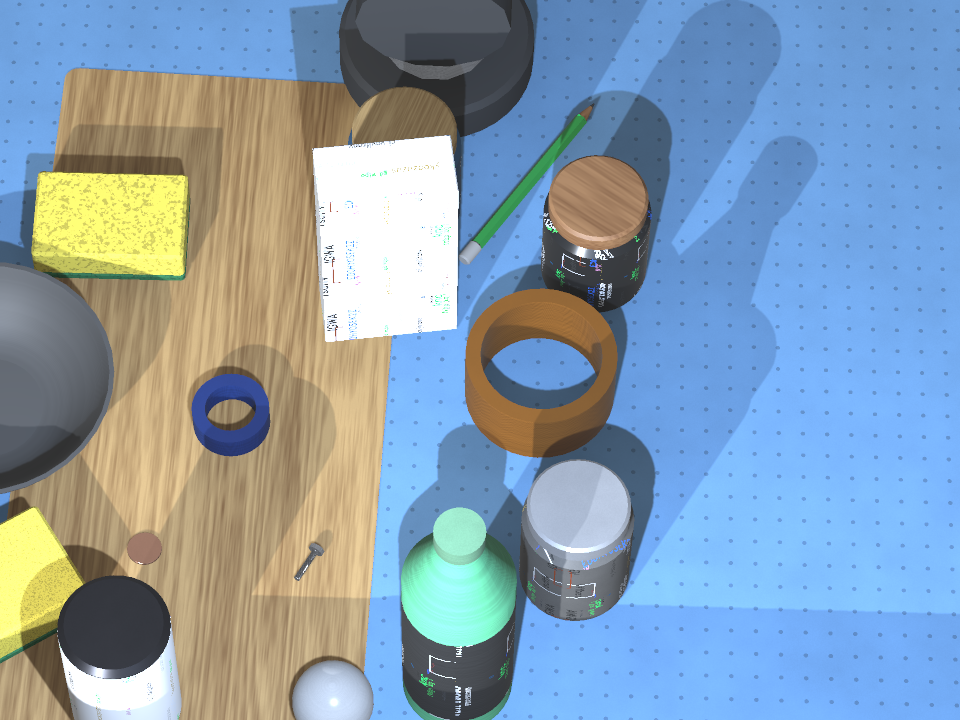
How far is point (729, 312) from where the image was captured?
2563 millimetres

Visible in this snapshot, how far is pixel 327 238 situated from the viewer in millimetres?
2433

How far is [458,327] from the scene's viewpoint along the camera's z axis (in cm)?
255.6

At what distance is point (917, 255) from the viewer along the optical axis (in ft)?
8.481

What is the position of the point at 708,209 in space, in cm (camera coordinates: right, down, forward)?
(14.8, -9.8, 259.9)

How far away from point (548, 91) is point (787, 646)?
0.424 metres

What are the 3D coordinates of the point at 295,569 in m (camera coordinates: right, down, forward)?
(-0.114, 0.129, 2.474)

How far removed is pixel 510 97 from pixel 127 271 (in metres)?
0.276

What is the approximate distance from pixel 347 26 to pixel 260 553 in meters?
0.370

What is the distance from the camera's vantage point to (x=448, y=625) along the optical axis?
2.295 metres

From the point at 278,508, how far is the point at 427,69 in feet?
1.021

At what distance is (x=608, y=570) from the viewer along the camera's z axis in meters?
2.402

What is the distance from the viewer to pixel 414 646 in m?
2.344

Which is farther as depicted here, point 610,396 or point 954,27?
point 954,27

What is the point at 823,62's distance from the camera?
8.706ft

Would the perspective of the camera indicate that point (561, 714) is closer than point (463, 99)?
Yes
